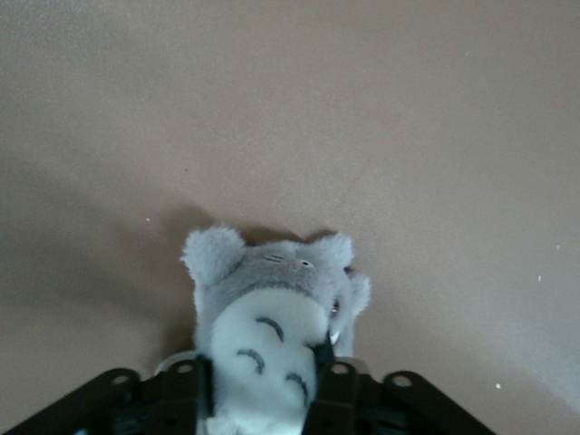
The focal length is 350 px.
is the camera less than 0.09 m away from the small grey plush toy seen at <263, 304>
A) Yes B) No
B

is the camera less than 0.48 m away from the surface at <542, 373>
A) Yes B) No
A

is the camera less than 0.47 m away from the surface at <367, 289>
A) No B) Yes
B

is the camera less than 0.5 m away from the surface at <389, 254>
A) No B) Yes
B

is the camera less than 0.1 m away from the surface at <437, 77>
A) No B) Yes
A

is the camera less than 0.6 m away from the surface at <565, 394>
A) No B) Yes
B

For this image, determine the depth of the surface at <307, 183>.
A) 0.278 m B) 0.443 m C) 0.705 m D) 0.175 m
D

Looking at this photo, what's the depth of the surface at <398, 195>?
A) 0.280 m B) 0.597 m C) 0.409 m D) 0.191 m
D

